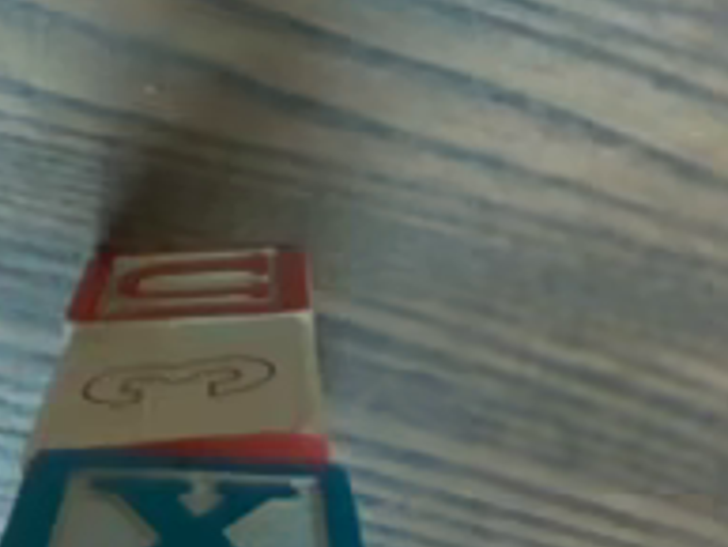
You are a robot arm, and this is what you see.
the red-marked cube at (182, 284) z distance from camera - 15.7 centimetres
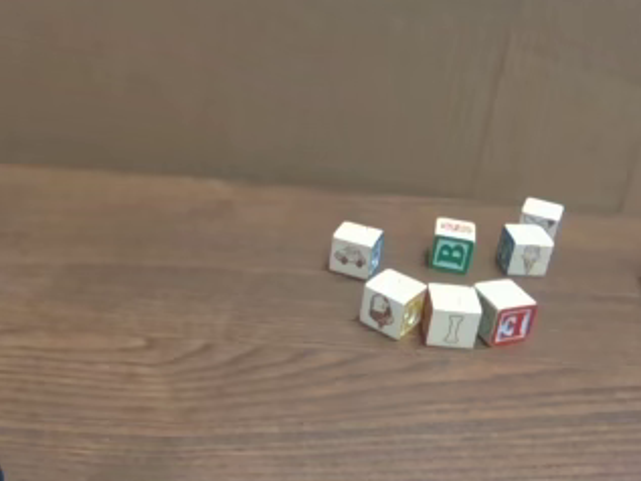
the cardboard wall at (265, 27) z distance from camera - 56.6 centimetres
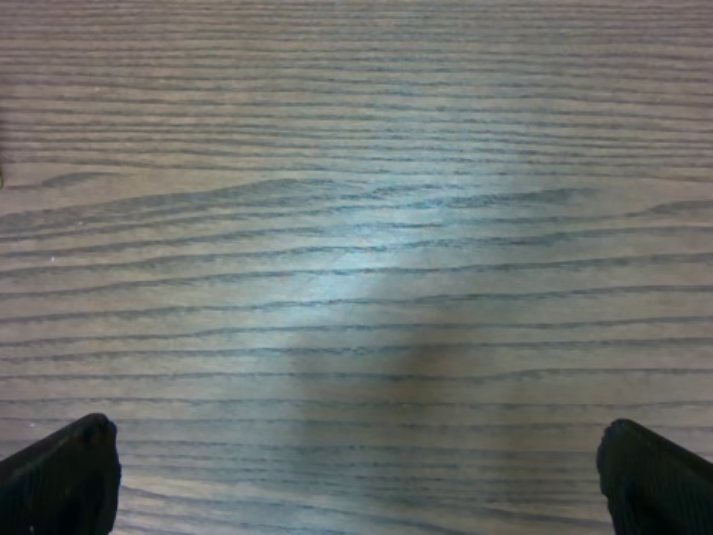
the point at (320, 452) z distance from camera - 18.3 centimetres
